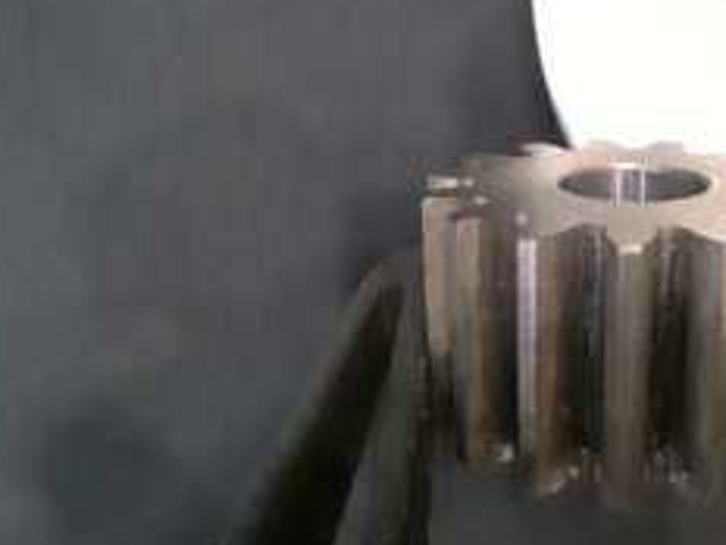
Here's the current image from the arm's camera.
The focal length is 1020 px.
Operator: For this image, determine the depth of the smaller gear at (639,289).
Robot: 3.5 in
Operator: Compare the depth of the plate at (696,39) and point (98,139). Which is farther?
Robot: Point (98,139)
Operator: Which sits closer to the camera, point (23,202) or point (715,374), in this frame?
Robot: Point (715,374)
